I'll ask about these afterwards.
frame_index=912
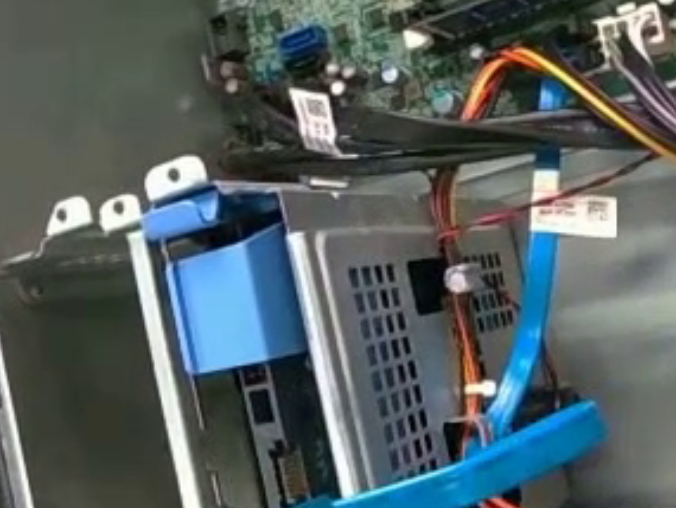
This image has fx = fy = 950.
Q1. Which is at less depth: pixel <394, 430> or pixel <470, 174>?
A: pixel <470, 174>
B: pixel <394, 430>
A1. B

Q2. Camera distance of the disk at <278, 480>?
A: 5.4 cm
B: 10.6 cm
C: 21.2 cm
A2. C

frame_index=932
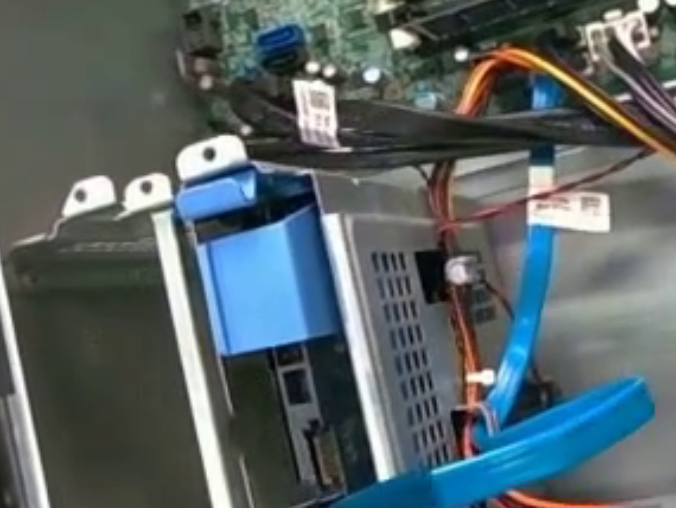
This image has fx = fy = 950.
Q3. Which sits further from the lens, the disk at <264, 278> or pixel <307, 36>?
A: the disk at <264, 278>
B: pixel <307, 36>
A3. B

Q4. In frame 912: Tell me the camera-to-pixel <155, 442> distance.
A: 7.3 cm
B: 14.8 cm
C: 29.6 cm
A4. C

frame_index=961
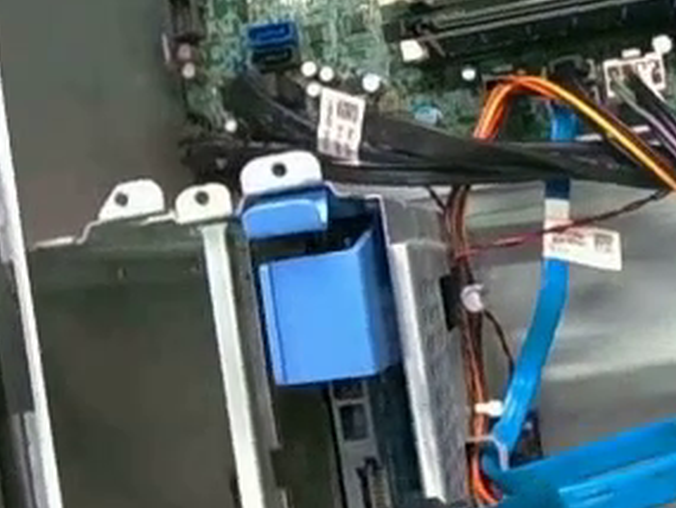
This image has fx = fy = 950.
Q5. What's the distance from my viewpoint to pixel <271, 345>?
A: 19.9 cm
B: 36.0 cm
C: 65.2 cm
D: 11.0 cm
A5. A

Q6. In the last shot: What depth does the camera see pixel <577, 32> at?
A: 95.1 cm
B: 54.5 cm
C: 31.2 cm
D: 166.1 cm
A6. C

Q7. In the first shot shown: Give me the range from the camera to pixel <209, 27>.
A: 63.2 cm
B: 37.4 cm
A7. B

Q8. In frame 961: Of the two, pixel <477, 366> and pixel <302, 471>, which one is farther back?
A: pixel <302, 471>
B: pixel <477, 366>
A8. B

